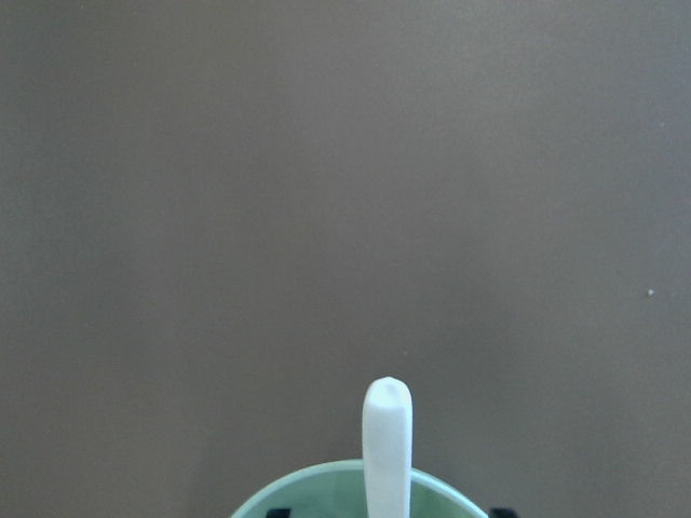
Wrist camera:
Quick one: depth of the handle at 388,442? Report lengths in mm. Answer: 226 mm from the camera.
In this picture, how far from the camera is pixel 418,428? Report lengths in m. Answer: About 0.231 m from the camera.
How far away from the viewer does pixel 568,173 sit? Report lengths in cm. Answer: Depth: 23.5 cm.
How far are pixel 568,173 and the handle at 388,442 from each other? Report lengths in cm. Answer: I'd say 15.1 cm.
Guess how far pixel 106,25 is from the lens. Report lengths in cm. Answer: The camera is 29.4 cm from pixel 106,25.
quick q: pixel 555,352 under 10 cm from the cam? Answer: no
